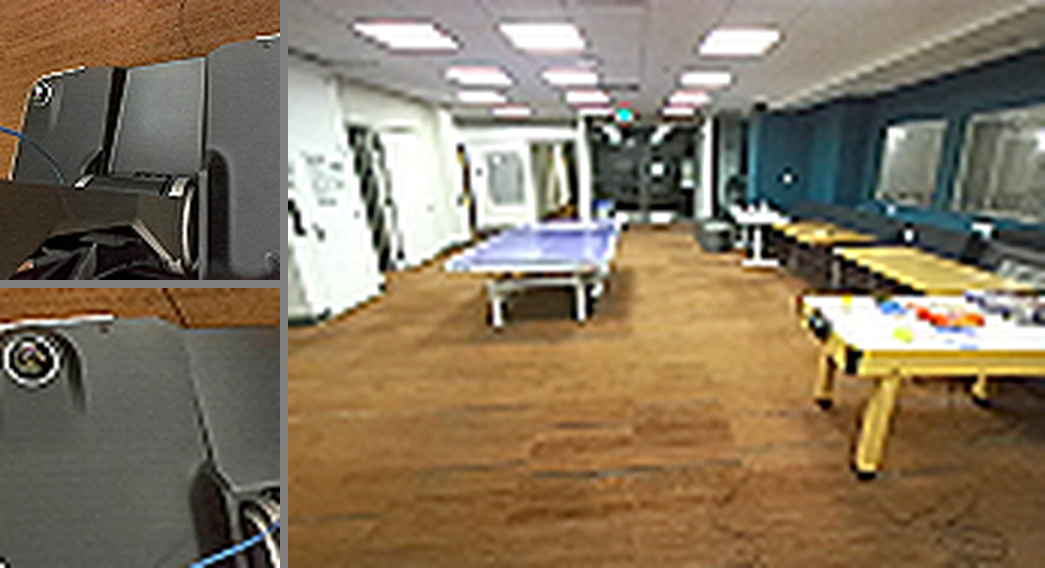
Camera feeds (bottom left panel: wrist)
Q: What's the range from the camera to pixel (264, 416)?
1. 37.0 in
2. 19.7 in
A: 2
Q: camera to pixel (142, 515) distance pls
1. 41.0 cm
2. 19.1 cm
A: 1
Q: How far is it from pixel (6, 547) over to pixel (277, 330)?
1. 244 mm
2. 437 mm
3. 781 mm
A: 2
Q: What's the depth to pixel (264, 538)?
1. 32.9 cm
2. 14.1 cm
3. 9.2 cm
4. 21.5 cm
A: 1
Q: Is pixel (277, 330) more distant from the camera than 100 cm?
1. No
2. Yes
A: 1
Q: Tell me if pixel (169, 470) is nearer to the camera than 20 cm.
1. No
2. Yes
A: 1
